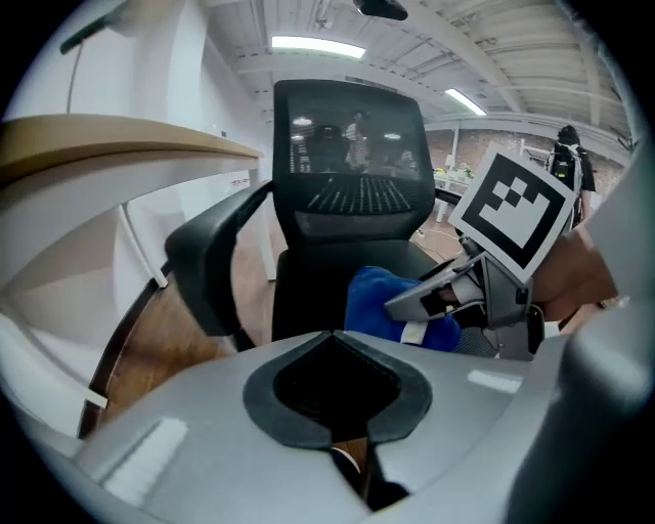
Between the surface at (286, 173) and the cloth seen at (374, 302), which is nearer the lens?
The cloth seen at (374, 302)
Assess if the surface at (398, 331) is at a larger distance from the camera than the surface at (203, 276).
Yes
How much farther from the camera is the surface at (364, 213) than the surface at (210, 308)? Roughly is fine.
36 cm
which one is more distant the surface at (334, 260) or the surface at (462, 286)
The surface at (334, 260)
